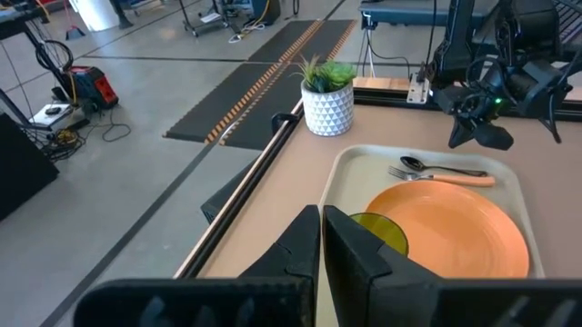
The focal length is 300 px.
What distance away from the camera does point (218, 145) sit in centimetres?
252.0

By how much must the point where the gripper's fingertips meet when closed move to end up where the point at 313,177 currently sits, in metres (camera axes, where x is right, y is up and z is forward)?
(0.035, -0.005, 0.584)

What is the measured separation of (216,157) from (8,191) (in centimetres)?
163.5

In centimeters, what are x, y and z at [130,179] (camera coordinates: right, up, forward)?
(-132.2, -9.9, 237.0)

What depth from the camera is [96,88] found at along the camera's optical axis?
3146 millimetres

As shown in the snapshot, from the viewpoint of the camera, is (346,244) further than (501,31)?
No

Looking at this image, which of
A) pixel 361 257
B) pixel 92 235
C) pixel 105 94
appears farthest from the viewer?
pixel 105 94

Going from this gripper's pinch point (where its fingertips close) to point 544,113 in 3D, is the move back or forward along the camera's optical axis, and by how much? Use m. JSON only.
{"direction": "forward", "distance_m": 0.339}

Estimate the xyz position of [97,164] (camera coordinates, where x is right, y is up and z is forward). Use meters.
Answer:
(-1.746, 0.021, 2.599)

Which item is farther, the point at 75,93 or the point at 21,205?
the point at 75,93

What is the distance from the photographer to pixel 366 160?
71.0 centimetres

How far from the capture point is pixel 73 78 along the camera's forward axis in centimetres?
313.1

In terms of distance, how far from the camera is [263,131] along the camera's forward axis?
2.506 metres

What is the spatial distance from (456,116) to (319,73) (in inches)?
12.70

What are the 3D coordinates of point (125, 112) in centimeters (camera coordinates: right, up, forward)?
(-187.9, 61.3, 325.5)

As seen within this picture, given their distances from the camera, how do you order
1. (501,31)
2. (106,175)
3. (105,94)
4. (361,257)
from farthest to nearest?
(105,94) > (106,175) > (501,31) > (361,257)

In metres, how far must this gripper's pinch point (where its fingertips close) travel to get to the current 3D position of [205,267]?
0.507

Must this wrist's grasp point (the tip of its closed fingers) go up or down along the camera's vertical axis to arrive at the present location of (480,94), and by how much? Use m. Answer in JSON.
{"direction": "up", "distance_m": 0.149}

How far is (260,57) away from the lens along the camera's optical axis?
373.7 centimetres

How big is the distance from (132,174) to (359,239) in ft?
8.828

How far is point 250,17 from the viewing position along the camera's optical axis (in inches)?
199.97

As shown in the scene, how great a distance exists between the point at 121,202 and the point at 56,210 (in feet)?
1.755

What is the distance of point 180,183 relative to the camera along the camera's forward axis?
7.340ft

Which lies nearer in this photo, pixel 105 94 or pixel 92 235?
pixel 92 235

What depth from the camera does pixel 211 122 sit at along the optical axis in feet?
9.036

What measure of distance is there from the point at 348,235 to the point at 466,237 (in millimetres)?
530

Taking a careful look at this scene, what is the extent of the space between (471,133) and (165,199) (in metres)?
2.042
